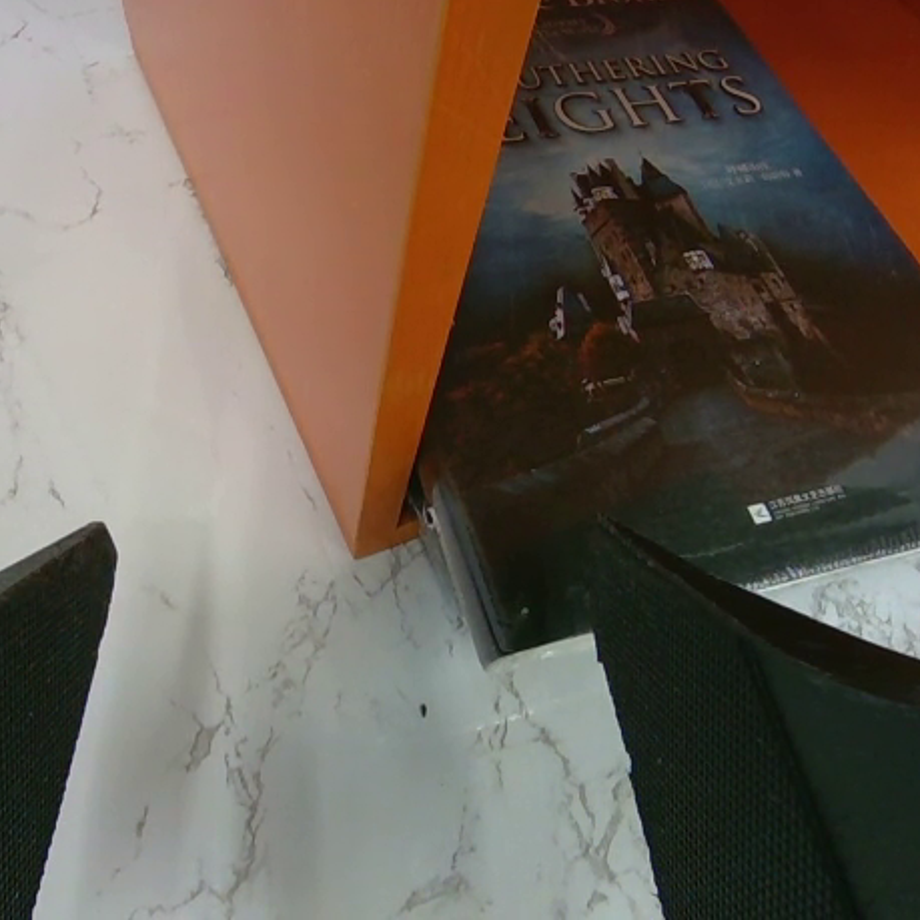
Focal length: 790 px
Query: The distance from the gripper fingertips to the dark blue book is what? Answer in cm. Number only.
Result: 10.3
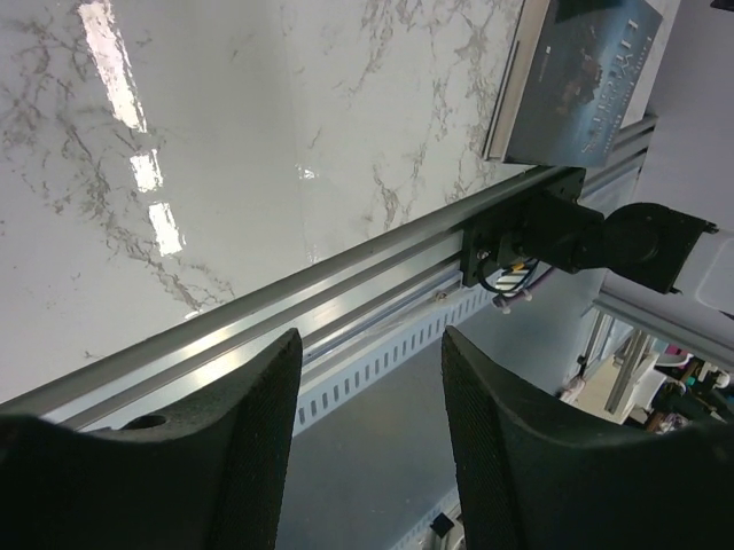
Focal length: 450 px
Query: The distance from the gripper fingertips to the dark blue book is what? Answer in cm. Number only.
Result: 32.7
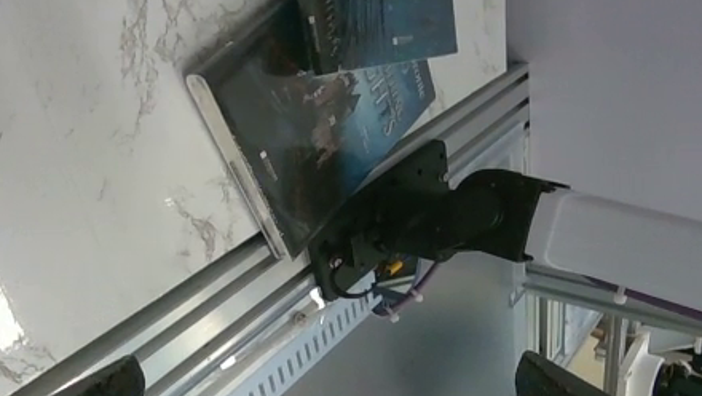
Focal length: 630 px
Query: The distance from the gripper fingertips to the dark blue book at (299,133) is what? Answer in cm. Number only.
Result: 30.1
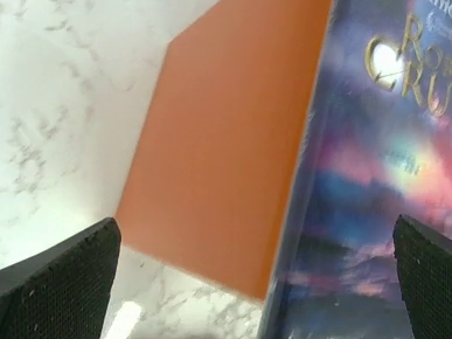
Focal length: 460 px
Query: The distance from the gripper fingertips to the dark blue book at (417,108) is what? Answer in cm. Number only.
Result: 12.8
